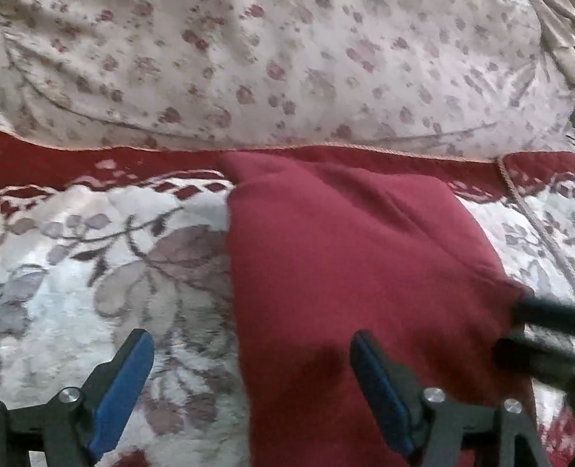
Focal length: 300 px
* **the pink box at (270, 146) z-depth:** No pink box in this image.
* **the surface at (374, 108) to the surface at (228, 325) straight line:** 0.40 m.
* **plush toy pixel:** No plush toy in this image.
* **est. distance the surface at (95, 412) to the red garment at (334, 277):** 0.12 m.
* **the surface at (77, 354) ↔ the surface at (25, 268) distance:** 0.10 m.
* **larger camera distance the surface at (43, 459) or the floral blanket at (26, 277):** The floral blanket at (26, 277).
